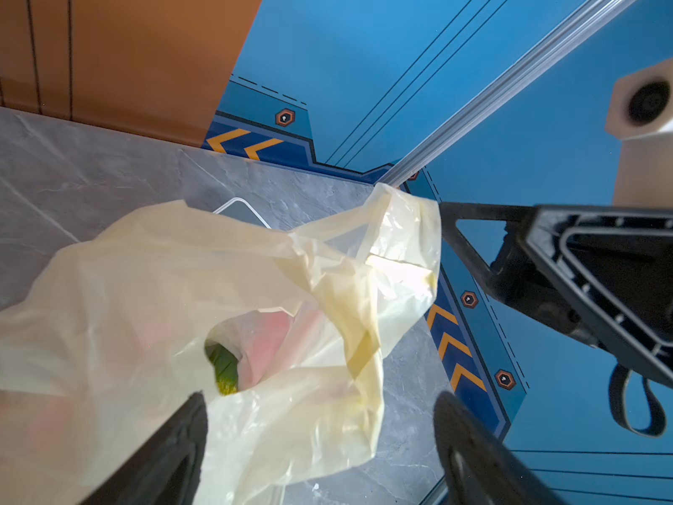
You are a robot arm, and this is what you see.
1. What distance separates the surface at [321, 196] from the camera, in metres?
0.733
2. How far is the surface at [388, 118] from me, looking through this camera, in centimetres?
69.8
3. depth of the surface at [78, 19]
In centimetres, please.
33.1
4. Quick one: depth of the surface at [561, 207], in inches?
4.5
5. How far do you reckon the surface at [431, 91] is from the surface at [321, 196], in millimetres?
342
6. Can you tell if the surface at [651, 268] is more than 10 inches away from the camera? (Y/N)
N
